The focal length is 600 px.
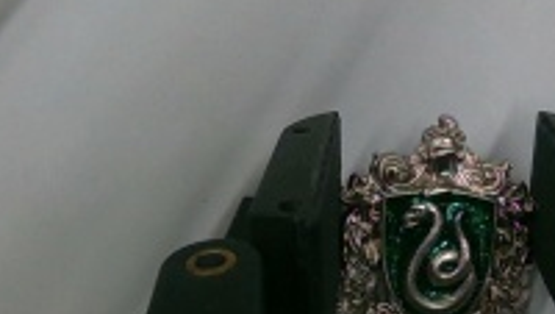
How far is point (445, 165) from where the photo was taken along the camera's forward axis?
8.8 centimetres

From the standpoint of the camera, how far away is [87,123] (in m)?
0.131

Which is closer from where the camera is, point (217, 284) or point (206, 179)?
point (217, 284)

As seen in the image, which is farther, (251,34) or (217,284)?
(251,34)

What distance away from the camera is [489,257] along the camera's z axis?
85 millimetres

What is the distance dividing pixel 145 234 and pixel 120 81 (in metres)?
0.033

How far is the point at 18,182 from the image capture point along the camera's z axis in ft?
0.426

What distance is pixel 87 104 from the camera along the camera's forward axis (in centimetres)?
13.3

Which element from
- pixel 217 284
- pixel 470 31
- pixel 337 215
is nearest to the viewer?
pixel 217 284

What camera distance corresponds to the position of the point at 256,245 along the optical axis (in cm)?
7.5

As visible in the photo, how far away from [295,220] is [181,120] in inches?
2.38

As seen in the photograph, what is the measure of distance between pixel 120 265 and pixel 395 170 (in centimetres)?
5.8

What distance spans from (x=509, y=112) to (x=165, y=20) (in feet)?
0.249

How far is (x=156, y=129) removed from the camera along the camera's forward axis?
128mm

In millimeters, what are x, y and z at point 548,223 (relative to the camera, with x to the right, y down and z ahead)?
(40, 10, 84)

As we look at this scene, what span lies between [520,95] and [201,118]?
0.213ft

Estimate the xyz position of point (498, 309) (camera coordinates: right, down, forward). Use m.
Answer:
(0.033, 0.023, 0.087)

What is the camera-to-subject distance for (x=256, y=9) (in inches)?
5.21

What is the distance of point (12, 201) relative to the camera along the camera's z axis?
0.422 feet

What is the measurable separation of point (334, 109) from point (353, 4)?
0.025 meters

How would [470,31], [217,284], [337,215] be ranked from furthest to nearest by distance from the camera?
[470,31] → [337,215] → [217,284]

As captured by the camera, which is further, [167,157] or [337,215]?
[167,157]

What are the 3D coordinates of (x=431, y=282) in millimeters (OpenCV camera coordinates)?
(22, 18, 85)
